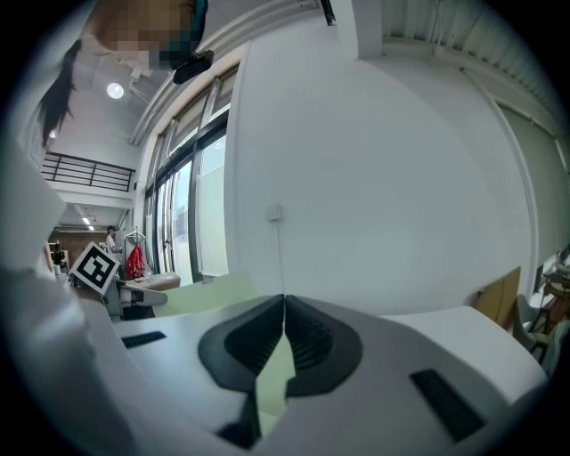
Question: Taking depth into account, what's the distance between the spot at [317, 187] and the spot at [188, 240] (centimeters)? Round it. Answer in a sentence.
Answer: It's about 166 cm.

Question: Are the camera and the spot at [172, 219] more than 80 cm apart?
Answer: Yes.

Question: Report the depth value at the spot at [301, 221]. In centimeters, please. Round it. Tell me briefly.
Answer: Estimated at 66 cm.

